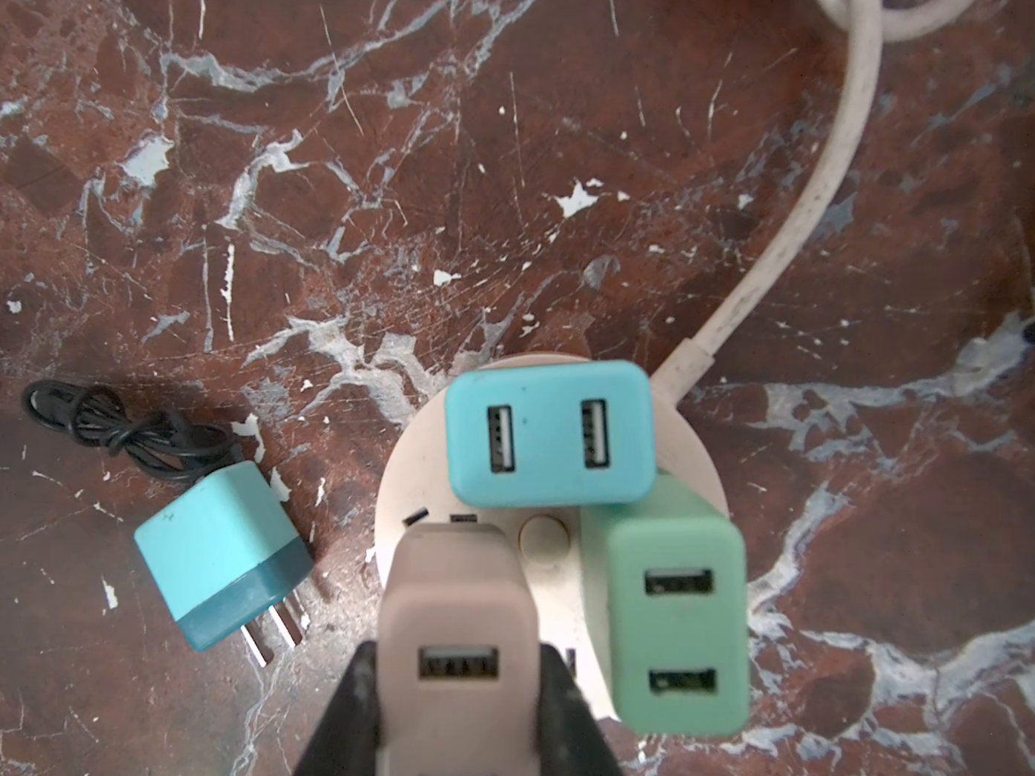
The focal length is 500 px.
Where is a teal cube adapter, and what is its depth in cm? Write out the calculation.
Position in the image: (551, 439)
Edges: (447, 441), (653, 429)
Apparent size = sqrt((653 - 447)^2 + (441 - 429)^2) = 206 px
Physical size ≈ 4.0 cm
Depth = focal length * physical size / apparent size = 500 * 4.0 / 206 = 9.7 cm
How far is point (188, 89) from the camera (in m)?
0.18
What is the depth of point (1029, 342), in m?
0.15
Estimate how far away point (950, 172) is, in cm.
15.0
